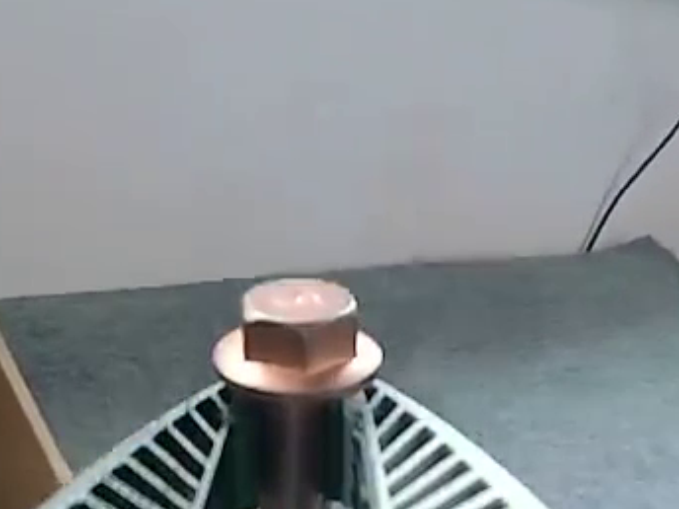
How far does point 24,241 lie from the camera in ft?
1.466

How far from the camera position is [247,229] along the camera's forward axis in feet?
1.681

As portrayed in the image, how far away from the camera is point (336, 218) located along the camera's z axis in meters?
0.545

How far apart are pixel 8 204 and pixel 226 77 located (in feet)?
0.413

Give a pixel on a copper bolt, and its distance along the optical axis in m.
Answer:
[299,358], 0.107 m

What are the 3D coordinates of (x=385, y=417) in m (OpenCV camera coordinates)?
(0.005, 0.019, 0.106)

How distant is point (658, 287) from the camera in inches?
26.74

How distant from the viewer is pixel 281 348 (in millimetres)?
107

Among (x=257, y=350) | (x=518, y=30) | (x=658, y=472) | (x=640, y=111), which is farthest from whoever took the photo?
(x=640, y=111)

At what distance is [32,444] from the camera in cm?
27.9

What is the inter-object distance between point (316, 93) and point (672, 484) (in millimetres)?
275

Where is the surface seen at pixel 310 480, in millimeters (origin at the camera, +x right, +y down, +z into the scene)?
(-3, 27, 106)

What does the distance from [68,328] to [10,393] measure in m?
0.135

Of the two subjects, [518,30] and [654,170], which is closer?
[518,30]

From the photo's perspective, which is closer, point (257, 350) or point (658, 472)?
point (257, 350)

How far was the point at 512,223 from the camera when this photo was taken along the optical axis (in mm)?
639

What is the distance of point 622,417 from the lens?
50.3cm

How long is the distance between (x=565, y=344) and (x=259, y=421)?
0.475m
